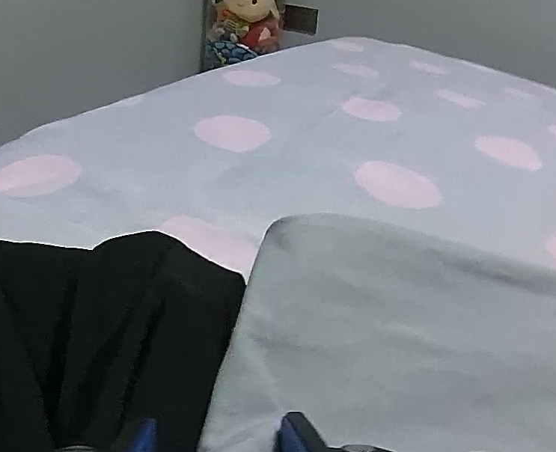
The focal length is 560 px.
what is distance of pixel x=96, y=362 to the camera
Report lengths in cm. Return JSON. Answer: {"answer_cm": 19.6}
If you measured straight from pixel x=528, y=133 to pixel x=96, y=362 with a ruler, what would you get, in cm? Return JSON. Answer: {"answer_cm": 56.0}
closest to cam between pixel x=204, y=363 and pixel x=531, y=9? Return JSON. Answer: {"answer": "pixel x=204, y=363"}
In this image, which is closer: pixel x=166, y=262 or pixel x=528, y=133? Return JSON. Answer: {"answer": "pixel x=166, y=262"}
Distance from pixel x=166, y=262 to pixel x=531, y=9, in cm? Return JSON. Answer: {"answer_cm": 160.8}
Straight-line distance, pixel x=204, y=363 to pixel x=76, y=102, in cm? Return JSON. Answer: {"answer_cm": 144.3}
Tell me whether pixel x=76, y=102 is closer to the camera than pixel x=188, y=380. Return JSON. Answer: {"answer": false}
